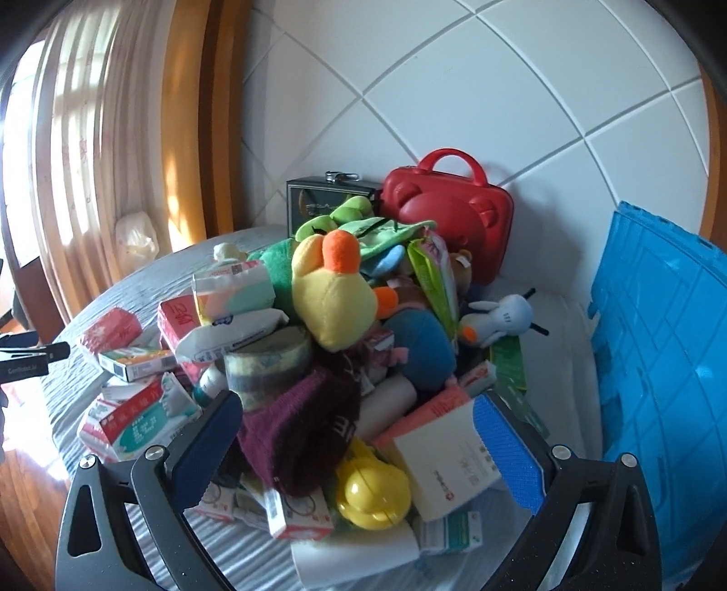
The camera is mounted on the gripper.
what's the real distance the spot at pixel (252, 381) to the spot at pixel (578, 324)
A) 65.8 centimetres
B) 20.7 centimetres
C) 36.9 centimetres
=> A
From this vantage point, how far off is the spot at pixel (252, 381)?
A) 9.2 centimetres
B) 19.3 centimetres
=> B
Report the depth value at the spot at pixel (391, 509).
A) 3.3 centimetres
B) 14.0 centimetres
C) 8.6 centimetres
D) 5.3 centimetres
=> B
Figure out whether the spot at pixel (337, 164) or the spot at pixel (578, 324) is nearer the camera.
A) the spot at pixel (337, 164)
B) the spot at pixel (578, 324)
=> B
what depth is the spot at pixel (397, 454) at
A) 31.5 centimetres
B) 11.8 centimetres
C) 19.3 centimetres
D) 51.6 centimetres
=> C
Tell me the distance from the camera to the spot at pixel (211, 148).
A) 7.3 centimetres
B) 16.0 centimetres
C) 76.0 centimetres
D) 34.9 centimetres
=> C
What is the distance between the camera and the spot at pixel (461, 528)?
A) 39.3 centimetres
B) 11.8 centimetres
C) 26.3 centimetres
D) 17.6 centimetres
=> D
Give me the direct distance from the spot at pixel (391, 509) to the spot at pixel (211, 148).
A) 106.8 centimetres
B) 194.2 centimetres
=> A
